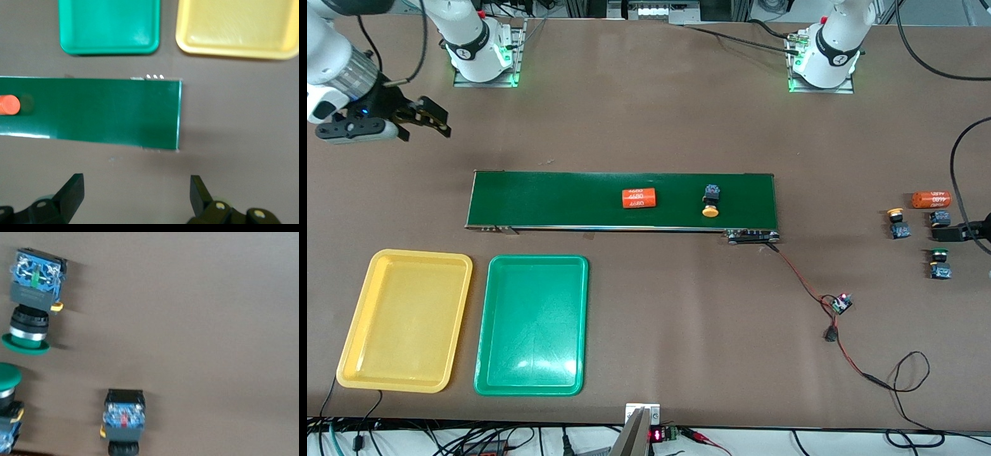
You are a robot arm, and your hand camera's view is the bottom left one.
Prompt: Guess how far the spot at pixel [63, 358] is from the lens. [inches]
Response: 12.9

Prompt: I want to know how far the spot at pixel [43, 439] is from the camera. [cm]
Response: 35.8

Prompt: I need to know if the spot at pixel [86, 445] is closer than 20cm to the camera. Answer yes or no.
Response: No.

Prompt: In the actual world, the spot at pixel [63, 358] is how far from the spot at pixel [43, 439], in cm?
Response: 9.3

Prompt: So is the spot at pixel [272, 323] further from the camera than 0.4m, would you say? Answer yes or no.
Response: No.

